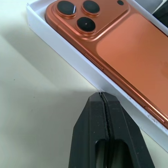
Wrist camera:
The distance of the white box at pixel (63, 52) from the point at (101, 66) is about 3.2 cm.
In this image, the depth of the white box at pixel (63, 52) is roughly 10.4 cm.
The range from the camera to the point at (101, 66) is 9.0 cm.
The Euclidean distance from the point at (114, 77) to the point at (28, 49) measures 7.2 cm.
